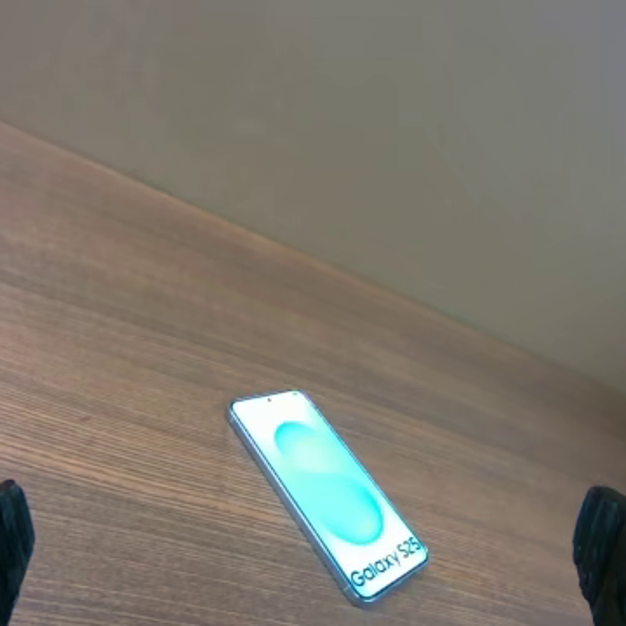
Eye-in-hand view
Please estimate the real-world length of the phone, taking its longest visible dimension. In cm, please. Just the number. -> 14.6
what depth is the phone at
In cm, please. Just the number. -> 32.5
